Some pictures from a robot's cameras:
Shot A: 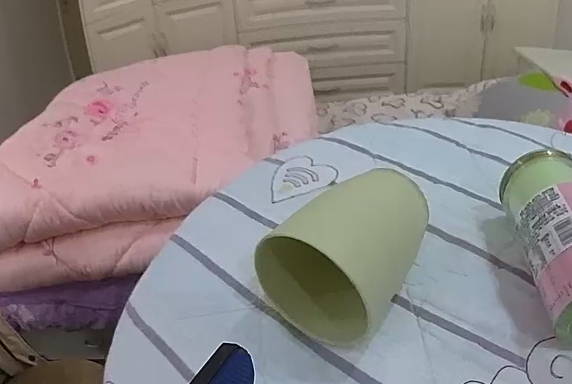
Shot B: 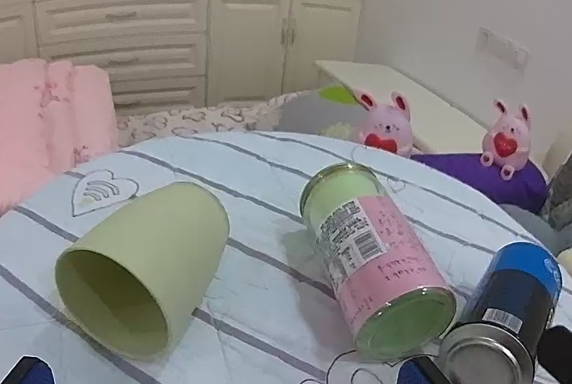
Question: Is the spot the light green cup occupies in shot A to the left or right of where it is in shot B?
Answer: Right

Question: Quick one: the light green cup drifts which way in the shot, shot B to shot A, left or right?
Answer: Right

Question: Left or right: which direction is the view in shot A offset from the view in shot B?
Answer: Left

